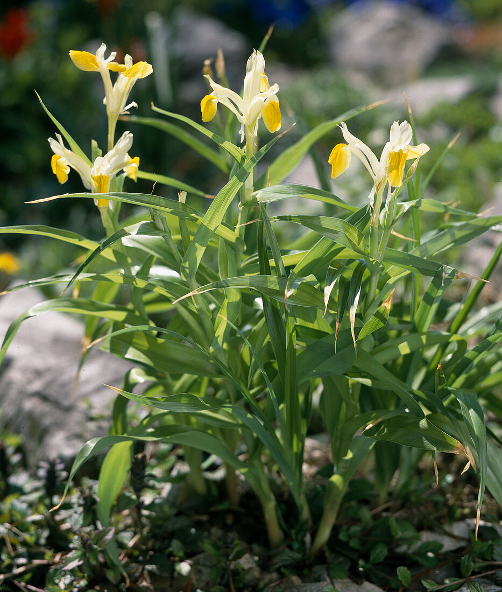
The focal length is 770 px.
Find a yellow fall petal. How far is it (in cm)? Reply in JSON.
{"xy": [395, 167], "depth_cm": 51.4}
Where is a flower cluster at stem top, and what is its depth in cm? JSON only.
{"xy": [114, 108], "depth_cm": 57.7}
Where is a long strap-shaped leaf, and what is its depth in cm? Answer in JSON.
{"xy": [158, 206], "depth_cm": 54.6}
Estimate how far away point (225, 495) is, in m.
0.77
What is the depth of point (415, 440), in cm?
56.5
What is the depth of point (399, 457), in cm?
69.5
